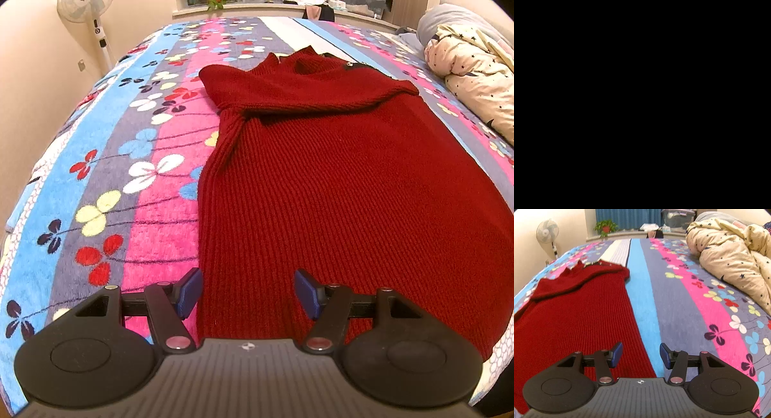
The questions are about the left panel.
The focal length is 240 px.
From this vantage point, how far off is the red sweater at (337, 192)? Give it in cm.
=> 24.7 centimeters
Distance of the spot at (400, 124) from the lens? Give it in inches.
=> 13.2 inches
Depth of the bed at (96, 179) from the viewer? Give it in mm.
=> 284 millimeters
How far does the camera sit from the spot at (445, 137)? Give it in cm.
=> 32.2 centimeters
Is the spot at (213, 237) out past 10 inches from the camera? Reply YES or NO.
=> NO
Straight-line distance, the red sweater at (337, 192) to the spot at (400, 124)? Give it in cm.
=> 22.9 centimeters
